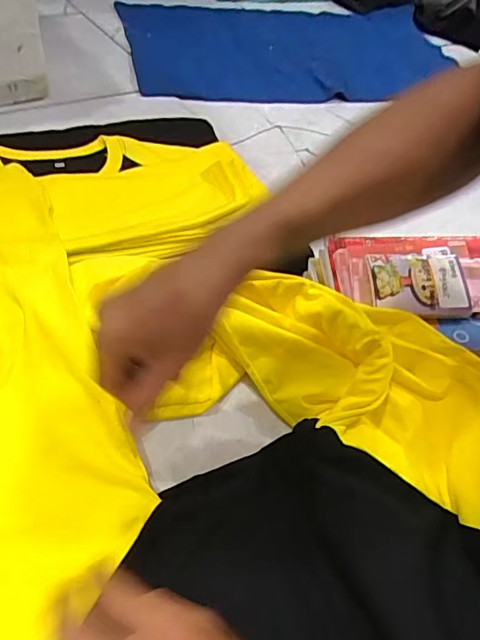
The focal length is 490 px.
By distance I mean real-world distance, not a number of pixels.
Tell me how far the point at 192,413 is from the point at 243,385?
2.55 inches

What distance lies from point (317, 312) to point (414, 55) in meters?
1.095

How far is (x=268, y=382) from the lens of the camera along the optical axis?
470 millimetres

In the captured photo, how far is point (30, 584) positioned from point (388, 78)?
4.437ft

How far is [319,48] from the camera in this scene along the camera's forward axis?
129.7 cm

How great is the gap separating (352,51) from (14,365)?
1170 mm

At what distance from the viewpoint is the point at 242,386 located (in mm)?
497

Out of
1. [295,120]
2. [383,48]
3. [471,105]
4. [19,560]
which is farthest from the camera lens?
[383,48]

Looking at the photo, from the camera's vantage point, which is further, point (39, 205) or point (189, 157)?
point (189, 157)

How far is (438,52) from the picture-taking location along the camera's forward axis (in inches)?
50.93

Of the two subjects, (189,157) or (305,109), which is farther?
(305,109)

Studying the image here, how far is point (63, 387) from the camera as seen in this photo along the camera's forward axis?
1.406 ft

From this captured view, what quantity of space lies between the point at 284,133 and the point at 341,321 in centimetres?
58.9

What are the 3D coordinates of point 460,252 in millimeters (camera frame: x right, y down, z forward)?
(248, -67, 602)

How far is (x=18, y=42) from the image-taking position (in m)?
0.820

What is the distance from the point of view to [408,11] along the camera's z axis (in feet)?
4.659

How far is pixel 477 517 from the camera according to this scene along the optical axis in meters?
0.360

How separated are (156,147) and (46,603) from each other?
63.7 centimetres

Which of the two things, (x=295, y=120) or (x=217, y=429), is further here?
(x=295, y=120)

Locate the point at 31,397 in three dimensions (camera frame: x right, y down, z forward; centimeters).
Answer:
(-18.8, 7.3, 42.1)

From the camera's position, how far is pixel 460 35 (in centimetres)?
142.0

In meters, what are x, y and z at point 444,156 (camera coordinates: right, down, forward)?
(0.135, -0.103, 0.365)

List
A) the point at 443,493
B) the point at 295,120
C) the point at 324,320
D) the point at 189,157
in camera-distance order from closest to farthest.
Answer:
the point at 443,493 < the point at 324,320 < the point at 189,157 < the point at 295,120
